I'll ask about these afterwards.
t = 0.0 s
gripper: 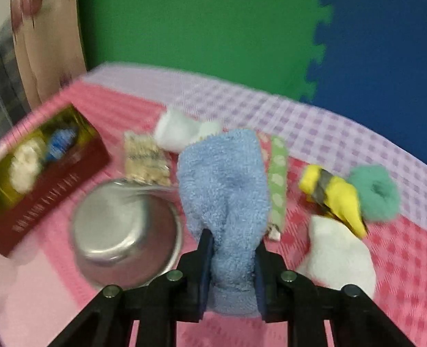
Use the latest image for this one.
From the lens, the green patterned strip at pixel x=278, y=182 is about 20.8 centimetres away.
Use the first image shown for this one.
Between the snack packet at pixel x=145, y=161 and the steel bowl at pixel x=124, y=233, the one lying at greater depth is the snack packet.
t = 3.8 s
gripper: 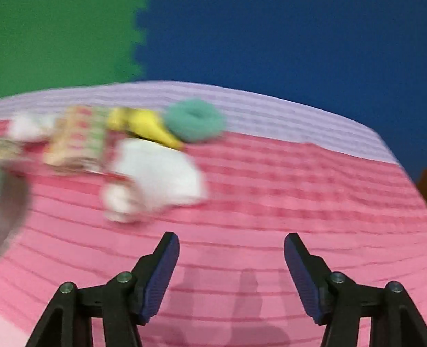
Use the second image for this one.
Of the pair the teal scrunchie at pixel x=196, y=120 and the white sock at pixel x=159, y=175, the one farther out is the teal scrunchie.
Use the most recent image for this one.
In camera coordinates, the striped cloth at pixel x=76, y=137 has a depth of 21.0 centimetres.
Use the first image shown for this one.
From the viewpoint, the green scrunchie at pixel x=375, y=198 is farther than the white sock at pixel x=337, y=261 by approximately 5.2 centimetres.
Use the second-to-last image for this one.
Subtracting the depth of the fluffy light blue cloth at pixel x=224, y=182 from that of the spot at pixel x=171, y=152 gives 14.3 centimetres.
